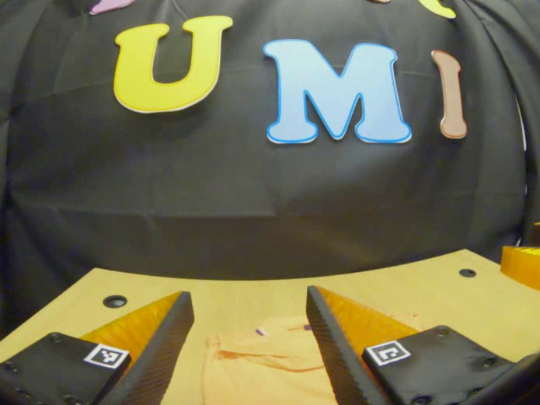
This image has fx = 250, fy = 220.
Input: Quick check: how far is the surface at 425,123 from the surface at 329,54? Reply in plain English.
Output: It comes to 0.352 metres.
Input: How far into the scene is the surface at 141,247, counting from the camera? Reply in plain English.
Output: Looks like 0.588 metres.
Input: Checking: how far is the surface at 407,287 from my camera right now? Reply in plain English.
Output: I'd estimate 0.512 metres.
